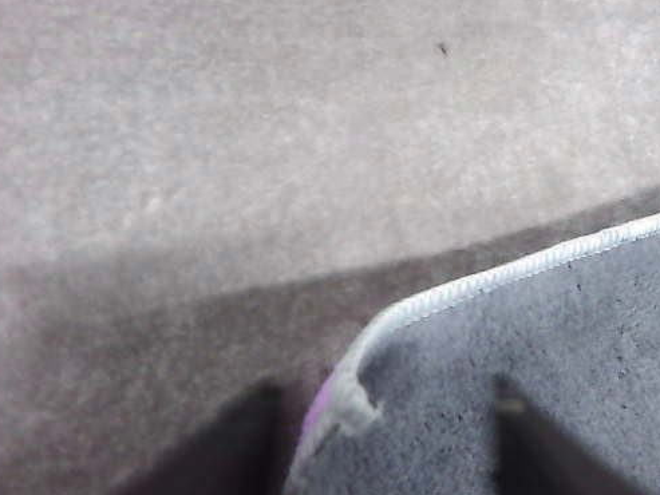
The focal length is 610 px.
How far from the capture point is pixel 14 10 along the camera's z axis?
0.427ft

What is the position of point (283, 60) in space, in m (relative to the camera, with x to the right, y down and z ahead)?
(-0.011, -0.046, 0.153)

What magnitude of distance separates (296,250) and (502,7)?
111 millimetres

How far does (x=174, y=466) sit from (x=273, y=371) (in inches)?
1.77

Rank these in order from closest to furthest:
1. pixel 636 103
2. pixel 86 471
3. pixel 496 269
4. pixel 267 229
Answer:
1. pixel 86 471
2. pixel 267 229
3. pixel 496 269
4. pixel 636 103

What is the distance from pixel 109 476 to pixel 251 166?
0.070m

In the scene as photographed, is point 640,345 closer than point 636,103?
Yes

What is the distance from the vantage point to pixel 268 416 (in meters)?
0.106

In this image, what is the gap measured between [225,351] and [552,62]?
142 millimetres

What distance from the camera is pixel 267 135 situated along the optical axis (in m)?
0.147

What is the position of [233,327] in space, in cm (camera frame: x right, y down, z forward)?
(-2.0, 1.7, 13.2)

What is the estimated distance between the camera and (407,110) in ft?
0.543

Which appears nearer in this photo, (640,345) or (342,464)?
(342,464)

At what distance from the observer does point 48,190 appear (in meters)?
0.124

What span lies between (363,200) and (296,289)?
1.18 inches

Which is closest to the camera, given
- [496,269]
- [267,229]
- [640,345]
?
[267,229]

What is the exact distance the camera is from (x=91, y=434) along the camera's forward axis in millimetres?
117

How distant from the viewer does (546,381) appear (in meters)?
0.160

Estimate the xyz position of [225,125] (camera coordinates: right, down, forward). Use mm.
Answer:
(-24, -28, 143)

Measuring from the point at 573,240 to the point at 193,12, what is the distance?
0.401 ft

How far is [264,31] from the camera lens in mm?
153

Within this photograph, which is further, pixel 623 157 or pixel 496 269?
pixel 623 157

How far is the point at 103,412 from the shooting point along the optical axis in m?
0.119
